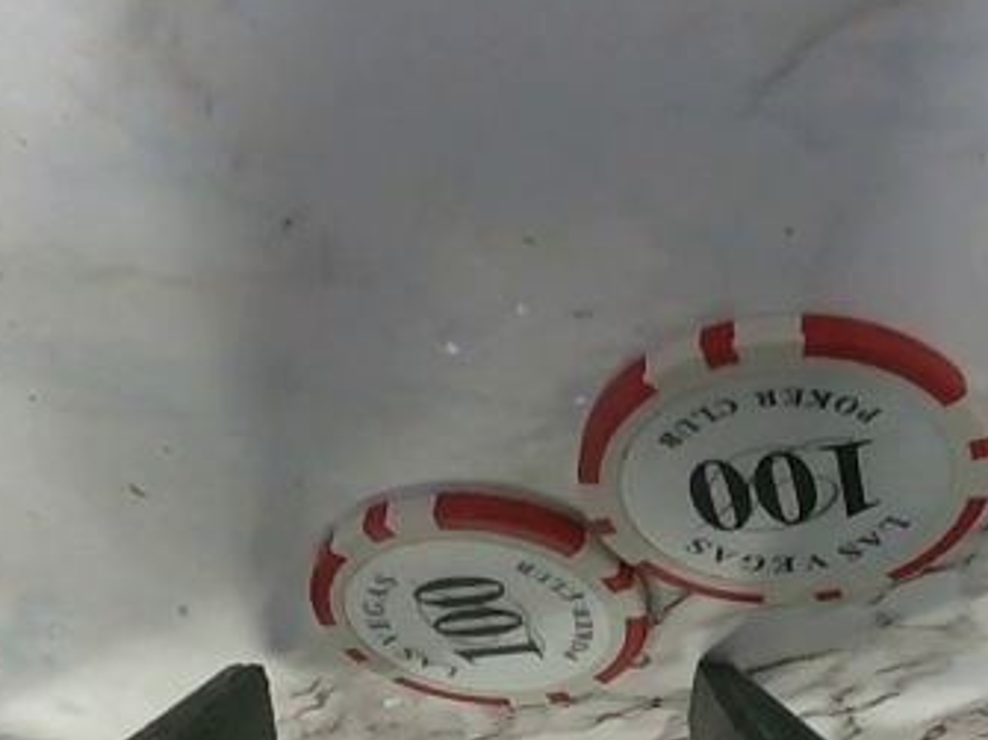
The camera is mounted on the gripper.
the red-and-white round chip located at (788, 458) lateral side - right
